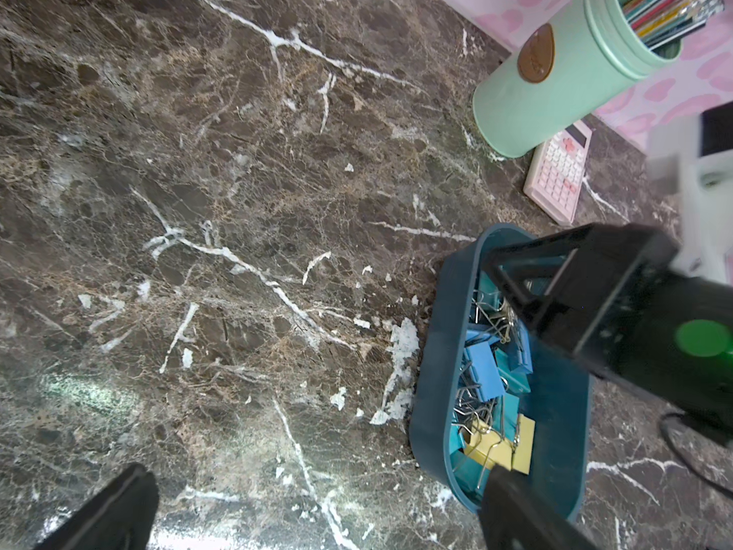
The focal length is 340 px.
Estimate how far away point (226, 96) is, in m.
0.318
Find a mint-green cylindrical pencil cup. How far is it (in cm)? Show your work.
Location: (585, 57)
Edge pixels: (542, 26), (593, 109)
Size in the image = √((593 - 542)² + (109 - 26)²) = 97 px
True size ≈ 9.8 cm
Distance from the camera = focal length · true size / size in the image = 340 · 9.8 / 97 = 34.4 cm
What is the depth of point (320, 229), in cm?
32.9
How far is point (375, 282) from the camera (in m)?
0.341
